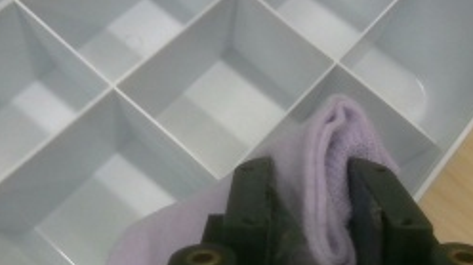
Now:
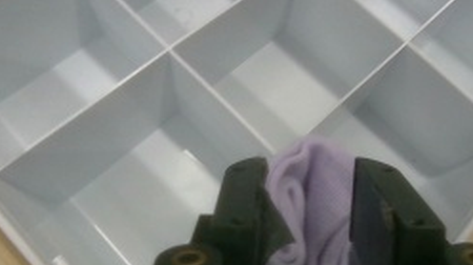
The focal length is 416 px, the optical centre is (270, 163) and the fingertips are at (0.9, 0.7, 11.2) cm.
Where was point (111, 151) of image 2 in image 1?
[74, 178]
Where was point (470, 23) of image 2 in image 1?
[404, 31]
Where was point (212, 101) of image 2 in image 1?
[157, 130]
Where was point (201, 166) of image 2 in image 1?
[157, 186]
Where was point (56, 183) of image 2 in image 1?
[20, 215]
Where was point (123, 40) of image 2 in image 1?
[75, 73]
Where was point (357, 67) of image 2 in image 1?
[299, 83]
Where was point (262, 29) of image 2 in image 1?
[209, 50]
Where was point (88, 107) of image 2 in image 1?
[51, 139]
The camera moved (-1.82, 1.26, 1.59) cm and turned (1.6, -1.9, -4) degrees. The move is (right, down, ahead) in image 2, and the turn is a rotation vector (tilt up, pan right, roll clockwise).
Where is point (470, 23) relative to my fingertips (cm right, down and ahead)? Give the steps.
Same point in image 1: (404, 31)
Lens distortion: small
Without the rotation = (404, 31) rotated by (-1.6, 1.9, 4) degrees = (427, 52)
Shift in x = 427 − 470 = -43 px
Pixels from centre = 427 − 270 = 157 px
Depth = (focal length × move right − pixels from centre × move ahead) / shift = (416 × (-1.82) − 157 × 1.59) / (-43) = (-757.12 − 249.63) / (-43) = -1006.75 / (-43) = 23.4 cm
Right of the camera = (x − centre x) × depth / focal length = (470 − 270) × 23.4 / 416 = 11.2 cm
Down from the camera = (y − centre y) × depth / focal length = (23 − 163) × 23.4 / 416 = -7.9 cm
Offset = (right, down, depth) − fingertips = (11.2, -7.9, 23.4) − (0.9, 0.7, 11.2) = (10.3, -8.6, 12.2) cm
If I closed now, would that point be between the fingertips? no
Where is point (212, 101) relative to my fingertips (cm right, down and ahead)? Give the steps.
Same point in image 1: (157, 130)
Lens distortion: small
Without the rotation = (157, 130) rotated by (-1.6, 1.9, 4) degrees = (174, 135)
Shift in x = 174 − 212 = -38 px
Pixels from centre = 174 − 270 = -96 px
Depth = (focal length × move right − pixels from centre × move ahead) / shift = (416 × (-1.82) − (-96) × 1.59) / (-38) = (-757.12 − (-152.64)) / (-38) = -604.48 / (-38) = 15.9 cm
Right of the camera = (x − centre x) × depth / focal length = (212 − 270) × 15.9 / 416 = -2.2 cm
Down from the camera = (y − centre y) × depth / focal length = (101 − 163) × 15.9 / 416 = -2.4 cm
Offset = (right, down, depth) − fingertips = (-2.2, -2.4, 15.9) − (0.9, 0.7, 11.2) = (-3.1, -3.1, 4.7) cm
If I closed now, would that point be between the fingertips? no
